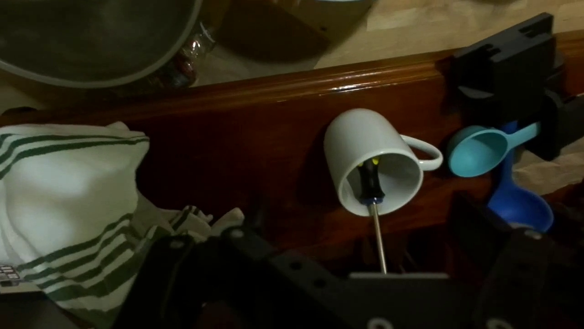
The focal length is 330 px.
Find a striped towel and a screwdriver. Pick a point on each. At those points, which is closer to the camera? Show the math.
Striped towel: at (77, 183), depth ≈ 27.8 cm
Screwdriver: at (371, 183), depth ≈ 33.3 cm
Compare the depths: 27.8 < 33.3
Answer: striped towel
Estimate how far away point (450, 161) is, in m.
0.406
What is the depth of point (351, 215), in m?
0.479
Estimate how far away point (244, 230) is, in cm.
11.6
